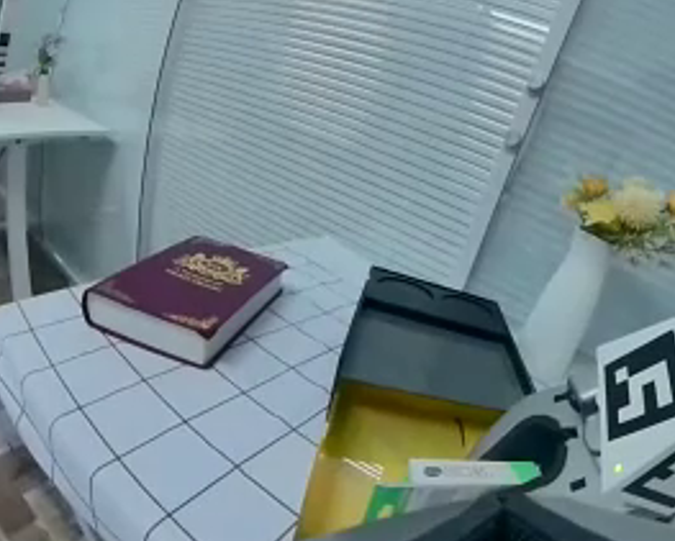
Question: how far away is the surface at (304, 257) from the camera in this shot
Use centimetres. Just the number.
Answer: 75.8

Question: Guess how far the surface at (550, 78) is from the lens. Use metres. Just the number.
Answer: 0.575

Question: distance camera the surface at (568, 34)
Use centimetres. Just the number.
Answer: 54.4

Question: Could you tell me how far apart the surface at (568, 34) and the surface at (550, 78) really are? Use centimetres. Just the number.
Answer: 8.7

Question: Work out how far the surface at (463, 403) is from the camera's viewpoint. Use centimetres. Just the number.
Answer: 35.6

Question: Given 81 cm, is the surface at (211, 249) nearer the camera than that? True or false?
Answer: True

